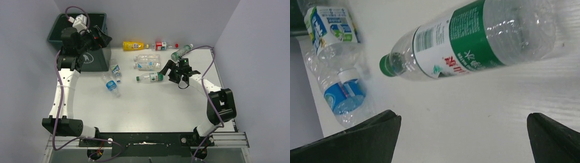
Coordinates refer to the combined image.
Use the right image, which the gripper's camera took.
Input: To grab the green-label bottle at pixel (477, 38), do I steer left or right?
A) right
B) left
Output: A
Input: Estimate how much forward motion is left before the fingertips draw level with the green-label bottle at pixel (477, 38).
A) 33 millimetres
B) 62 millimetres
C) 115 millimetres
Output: B
